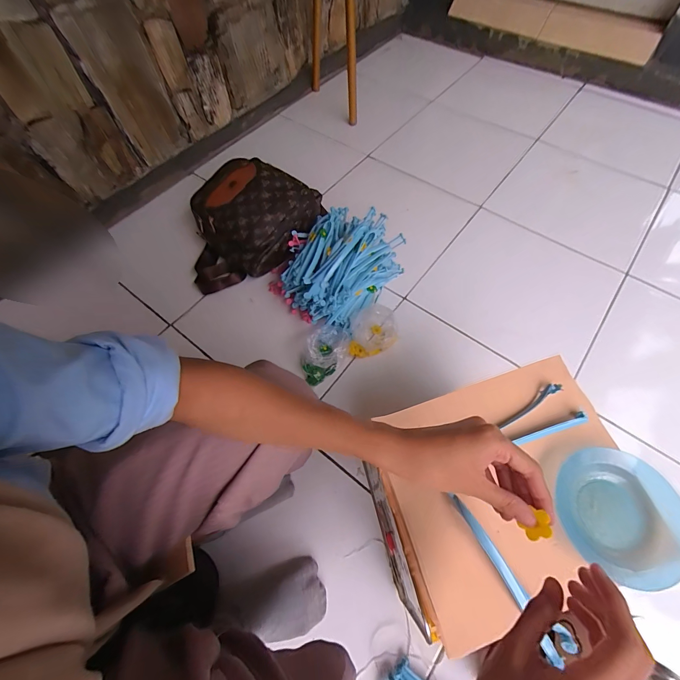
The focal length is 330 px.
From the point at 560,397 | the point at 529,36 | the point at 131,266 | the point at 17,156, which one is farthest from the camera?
the point at 529,36

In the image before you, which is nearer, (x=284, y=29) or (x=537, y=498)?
(x=537, y=498)

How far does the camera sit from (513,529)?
1.243 ft

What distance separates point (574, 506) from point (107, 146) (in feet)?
3.768

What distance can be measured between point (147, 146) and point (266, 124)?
38.7cm

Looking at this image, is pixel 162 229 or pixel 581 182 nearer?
pixel 162 229

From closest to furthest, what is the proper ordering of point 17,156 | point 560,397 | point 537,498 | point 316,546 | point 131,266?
point 537,498 → point 560,397 → point 316,546 → point 17,156 → point 131,266

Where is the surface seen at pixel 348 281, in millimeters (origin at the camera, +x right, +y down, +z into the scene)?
(18, -121, 683)

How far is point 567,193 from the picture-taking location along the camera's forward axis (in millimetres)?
1047

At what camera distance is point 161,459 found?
34.0 centimetres

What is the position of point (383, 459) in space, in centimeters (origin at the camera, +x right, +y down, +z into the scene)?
(3.4, 9.3, 25.6)

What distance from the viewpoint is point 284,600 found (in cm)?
49.4

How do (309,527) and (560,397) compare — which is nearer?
(560,397)

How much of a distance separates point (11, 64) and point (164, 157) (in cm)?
33.1

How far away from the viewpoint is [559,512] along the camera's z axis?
0.370m

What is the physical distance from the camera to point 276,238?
74.5 cm

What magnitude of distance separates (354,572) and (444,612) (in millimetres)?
261

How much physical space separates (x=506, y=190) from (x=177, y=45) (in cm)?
101.3

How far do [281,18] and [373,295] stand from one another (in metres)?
0.897

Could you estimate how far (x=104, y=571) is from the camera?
346 mm

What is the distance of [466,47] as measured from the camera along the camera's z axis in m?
1.245

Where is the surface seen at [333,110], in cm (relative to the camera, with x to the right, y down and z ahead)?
(-2.3, -75.8, 108.7)

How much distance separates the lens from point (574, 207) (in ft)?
3.493
